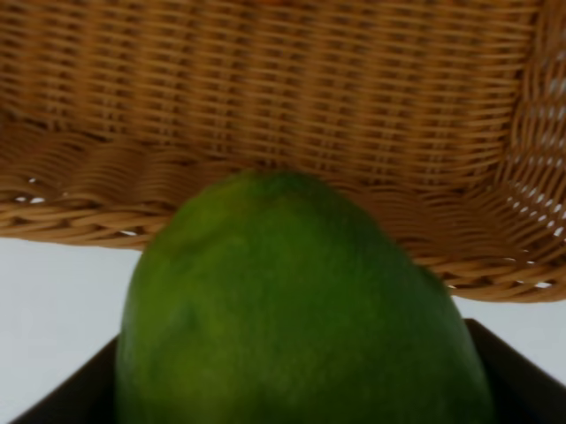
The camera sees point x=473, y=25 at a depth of 24 cm.
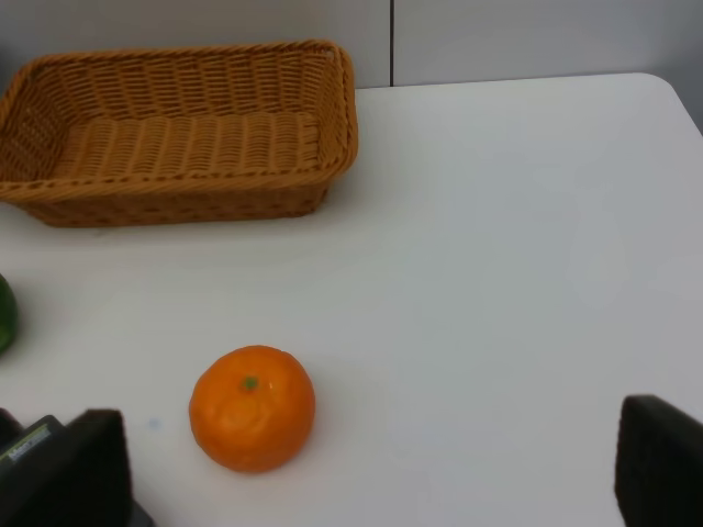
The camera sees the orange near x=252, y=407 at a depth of 37 cm.
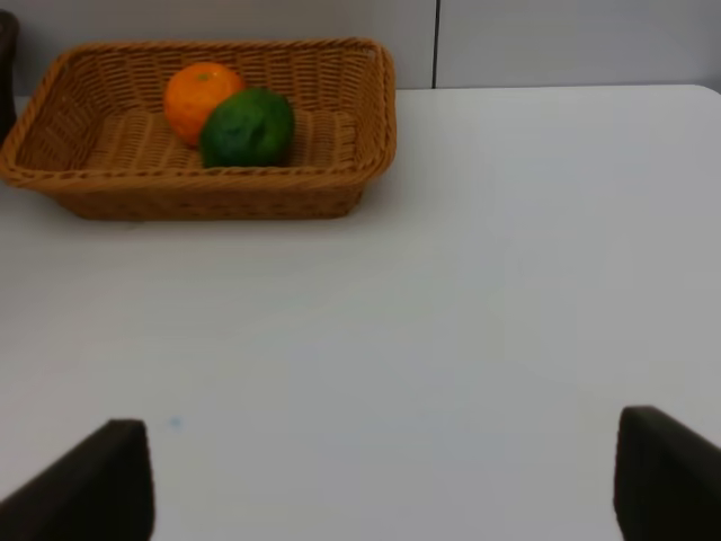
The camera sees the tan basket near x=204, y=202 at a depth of 53 cm.
